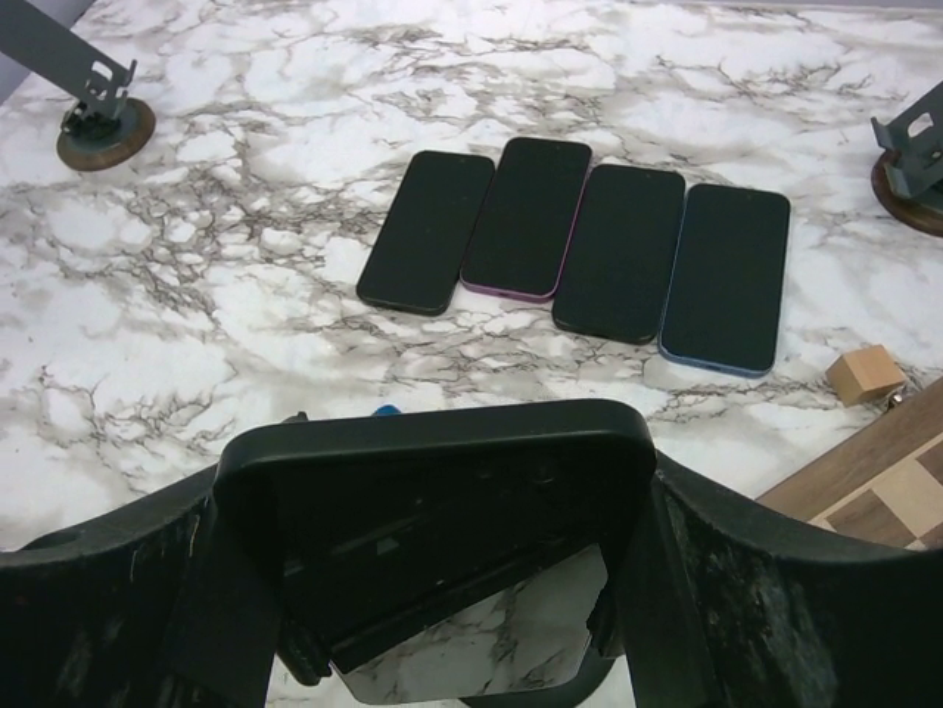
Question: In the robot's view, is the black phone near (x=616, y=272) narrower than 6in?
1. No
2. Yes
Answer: 2.

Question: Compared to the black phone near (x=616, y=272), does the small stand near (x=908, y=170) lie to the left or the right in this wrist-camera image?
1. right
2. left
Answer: 1.

